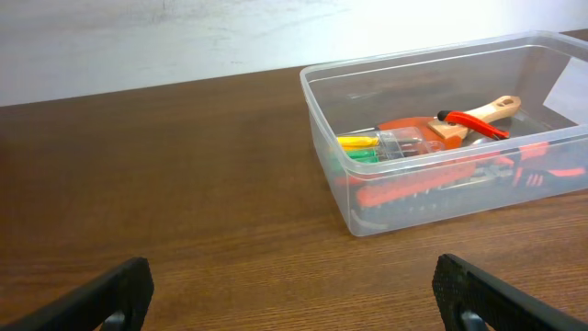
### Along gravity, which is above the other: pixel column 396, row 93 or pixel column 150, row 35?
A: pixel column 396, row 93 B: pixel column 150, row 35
B

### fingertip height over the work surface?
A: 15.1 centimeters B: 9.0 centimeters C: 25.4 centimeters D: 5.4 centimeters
A

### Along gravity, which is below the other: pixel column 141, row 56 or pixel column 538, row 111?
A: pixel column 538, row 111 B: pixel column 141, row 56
A

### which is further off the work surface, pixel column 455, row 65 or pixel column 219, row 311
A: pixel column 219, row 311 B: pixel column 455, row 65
B

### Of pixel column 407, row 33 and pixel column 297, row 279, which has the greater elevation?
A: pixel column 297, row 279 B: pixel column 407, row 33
B

